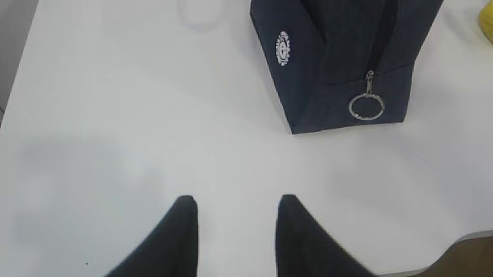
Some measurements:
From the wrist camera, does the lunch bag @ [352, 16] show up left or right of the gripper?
right
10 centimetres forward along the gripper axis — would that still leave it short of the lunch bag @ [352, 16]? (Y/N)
Y
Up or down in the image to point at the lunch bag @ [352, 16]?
up
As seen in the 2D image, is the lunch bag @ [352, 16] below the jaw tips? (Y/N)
N
